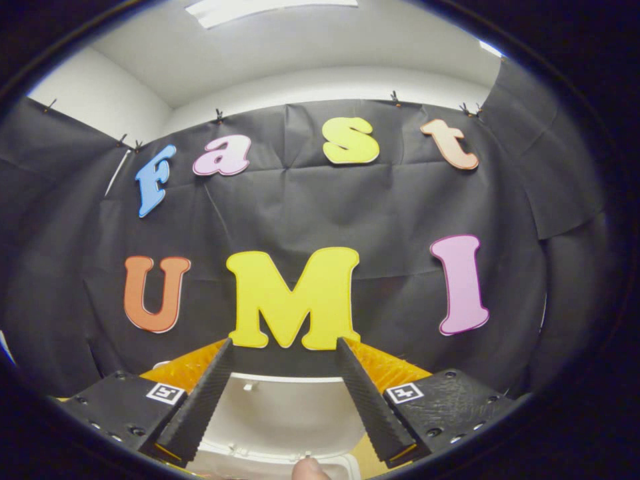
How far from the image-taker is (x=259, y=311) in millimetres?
515

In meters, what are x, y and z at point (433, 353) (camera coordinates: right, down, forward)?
(0.319, 0.329, 0.429)

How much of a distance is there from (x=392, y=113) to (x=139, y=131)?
178.0 cm

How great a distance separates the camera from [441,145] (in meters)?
0.589

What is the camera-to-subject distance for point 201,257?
22.31 inches

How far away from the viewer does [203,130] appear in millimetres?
752

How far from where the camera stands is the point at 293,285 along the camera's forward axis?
52.8 cm

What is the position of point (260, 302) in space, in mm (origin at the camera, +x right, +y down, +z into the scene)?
(-153, 186, 518)

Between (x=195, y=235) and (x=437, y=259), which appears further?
(x=195, y=235)

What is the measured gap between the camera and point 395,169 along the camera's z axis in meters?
0.611

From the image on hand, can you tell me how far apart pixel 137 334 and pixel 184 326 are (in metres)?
0.241

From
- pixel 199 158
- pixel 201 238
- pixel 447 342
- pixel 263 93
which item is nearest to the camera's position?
pixel 447 342

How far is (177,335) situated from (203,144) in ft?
2.782

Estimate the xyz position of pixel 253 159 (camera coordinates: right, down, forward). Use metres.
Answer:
(-0.223, -0.321, 0.665)

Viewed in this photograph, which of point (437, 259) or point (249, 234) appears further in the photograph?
point (249, 234)

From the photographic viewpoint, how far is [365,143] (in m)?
0.644

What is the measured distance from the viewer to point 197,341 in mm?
485

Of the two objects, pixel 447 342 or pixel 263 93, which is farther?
pixel 263 93

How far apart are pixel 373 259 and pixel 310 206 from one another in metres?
0.237

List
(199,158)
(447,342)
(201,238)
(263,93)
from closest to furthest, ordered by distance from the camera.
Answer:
(447,342), (201,238), (199,158), (263,93)

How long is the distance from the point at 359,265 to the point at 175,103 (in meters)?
2.350

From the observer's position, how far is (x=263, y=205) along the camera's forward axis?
23.49 inches

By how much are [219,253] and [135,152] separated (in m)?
0.973
